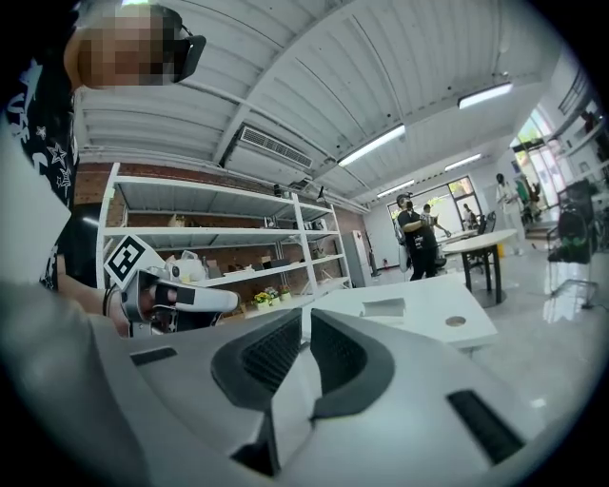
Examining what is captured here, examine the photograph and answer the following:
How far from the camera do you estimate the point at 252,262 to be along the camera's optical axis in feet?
6.602

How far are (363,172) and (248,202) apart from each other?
315.9 cm

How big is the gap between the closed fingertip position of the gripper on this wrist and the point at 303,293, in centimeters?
197.4

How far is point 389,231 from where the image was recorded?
5146 millimetres

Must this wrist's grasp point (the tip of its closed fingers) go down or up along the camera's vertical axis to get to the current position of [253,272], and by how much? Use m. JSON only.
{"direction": "down", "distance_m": 0.258}

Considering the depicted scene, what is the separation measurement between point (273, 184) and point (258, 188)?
1.003ft

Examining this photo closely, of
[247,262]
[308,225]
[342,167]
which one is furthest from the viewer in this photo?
[342,167]

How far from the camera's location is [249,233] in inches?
54.24

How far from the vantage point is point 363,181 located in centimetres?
390.3

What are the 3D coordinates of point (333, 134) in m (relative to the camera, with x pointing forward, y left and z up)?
(2.110, -0.462, 1.802)

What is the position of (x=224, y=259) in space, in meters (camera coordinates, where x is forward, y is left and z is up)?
(1.726, 1.079, -0.252)

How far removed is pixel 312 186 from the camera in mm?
3095

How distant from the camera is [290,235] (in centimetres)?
194.1

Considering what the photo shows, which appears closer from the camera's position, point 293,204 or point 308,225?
point 293,204

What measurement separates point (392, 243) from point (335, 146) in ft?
14.026

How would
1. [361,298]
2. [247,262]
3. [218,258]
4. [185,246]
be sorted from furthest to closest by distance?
[247,262], [218,258], [185,246], [361,298]

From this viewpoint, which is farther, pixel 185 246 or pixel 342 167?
pixel 342 167

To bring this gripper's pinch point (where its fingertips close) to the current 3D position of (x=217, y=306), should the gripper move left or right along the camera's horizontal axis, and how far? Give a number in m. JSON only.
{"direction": "left", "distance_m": 0.103}

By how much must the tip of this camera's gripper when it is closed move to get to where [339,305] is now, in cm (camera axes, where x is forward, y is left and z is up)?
(62.1, -18.5, -30.4)

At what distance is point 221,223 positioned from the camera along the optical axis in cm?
179.0

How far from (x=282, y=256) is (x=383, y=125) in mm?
2918

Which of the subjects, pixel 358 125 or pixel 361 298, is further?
pixel 358 125

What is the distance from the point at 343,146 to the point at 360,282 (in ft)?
9.778

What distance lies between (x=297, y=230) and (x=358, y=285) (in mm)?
2279

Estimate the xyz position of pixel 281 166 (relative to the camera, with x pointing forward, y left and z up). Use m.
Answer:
(2.222, 0.419, 1.218)

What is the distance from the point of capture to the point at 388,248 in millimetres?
5145

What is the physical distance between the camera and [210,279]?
40.20 inches
